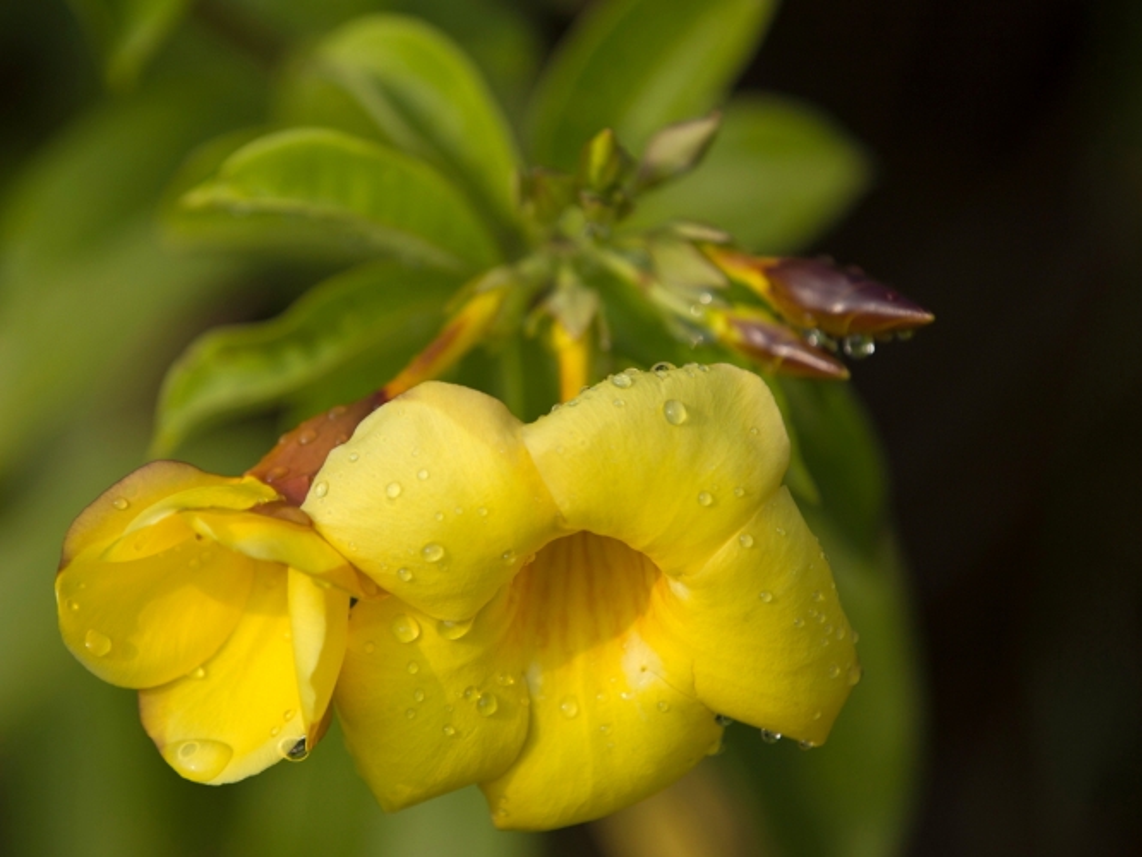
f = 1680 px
Operator: How far apart, point to point, are the flower bud located at (x=779, y=348) and the broad green leaf located at (x=67, y=292)?
A. 3.6 centimetres
B. 9.0 centimetres
C. 14.3 centimetres
D. 5.7 centimetres
Robot: C
Operator: Which is closer to the camera if you compare the purple-tinged bud located at (x=839, y=300) and the broad green leaf located at (x=67, y=292)?
A. the purple-tinged bud
B. the broad green leaf
Robot: A
Operator: Guess how far the green foliage located at (x=299, y=345) is from the lens.
A. 81.0 centimetres
B. 34.0 centimetres
C. 52.5 centimetres
D. 22.0 centimetres
Robot: D
Operator: does the yellow petal located at (x=595, y=691) exceed 10 centimetres in distance from the camera
A. Yes
B. No
Robot: A
Operator: Pick the farther one: point (x=486, y=701) or point (x=206, y=364).
A. point (x=206, y=364)
B. point (x=486, y=701)
Robot: A
